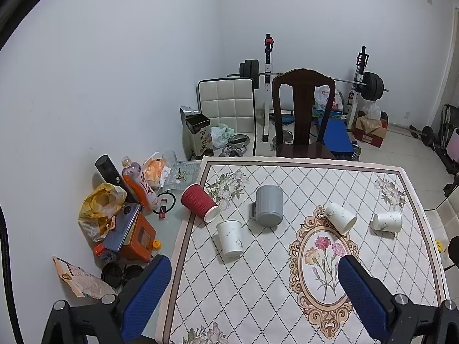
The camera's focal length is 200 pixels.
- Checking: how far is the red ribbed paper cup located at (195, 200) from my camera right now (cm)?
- ~60.9 cm
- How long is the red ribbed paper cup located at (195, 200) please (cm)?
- ~13.1 cm
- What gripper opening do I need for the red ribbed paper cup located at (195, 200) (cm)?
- ~7.4 cm
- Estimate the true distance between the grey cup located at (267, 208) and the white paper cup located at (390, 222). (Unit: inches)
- ~15.8 in
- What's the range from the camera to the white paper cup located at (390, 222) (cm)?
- ~53.7 cm
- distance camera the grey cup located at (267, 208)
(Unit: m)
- ~0.571 m
